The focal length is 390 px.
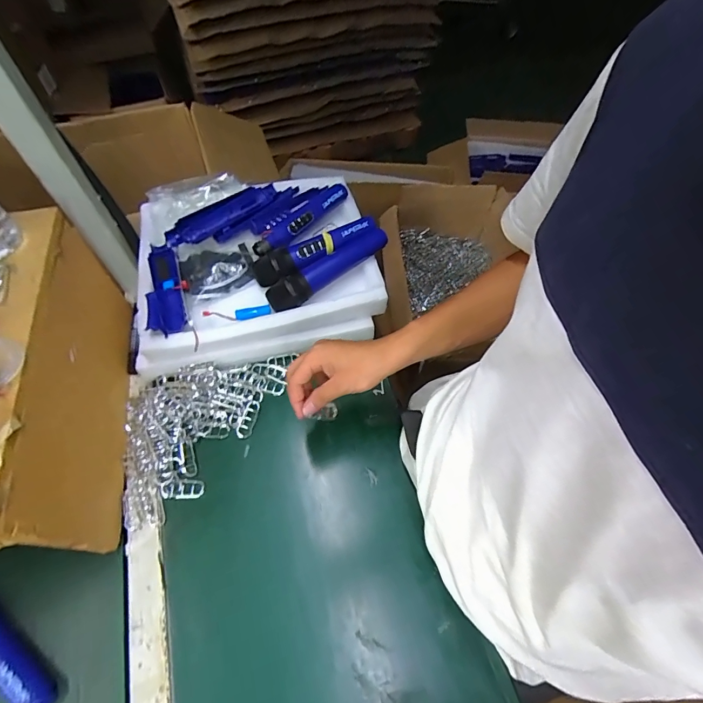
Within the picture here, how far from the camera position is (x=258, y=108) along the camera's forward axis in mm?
1735

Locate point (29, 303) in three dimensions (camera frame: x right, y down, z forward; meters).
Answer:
(-0.341, -0.051, 0.417)

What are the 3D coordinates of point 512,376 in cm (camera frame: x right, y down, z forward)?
(11.6, 1.8, 28.1)

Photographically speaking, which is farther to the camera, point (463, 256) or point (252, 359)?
point (463, 256)

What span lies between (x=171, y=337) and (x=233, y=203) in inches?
9.76

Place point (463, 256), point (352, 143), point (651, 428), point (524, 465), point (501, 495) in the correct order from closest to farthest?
point (651, 428) < point (524, 465) < point (501, 495) < point (463, 256) < point (352, 143)

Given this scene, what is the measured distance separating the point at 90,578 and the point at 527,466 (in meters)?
0.693

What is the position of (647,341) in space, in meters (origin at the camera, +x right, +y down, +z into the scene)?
(0.137, -0.005, 0.179)

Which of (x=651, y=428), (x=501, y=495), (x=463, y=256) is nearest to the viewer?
(x=651, y=428)

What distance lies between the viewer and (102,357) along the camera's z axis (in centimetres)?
58.2

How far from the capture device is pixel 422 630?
0.442m

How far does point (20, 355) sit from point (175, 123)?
2.940 ft

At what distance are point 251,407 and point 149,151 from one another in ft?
3.081

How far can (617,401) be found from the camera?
0.634 feet

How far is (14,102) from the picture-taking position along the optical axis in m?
0.423

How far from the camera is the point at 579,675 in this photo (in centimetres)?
33.2

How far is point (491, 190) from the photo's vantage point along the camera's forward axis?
1040 millimetres

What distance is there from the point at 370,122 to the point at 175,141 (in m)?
1.248

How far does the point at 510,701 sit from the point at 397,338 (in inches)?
15.74

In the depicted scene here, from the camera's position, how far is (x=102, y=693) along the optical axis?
58.1 cm

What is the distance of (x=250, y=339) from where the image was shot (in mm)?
571

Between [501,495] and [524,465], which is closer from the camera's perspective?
[524,465]

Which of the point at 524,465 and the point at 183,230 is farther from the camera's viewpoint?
the point at 183,230
